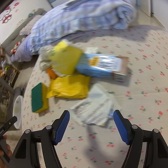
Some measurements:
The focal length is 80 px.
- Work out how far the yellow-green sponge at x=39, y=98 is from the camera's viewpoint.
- about 8.1 inches
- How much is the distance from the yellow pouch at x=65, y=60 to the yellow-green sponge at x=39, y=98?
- about 5.5 inches
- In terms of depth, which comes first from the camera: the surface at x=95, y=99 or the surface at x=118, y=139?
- the surface at x=118, y=139
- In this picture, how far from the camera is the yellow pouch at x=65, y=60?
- about 6.1 inches
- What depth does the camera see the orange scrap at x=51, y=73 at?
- about 9.5 inches
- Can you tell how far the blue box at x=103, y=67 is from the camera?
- about 6.4 inches
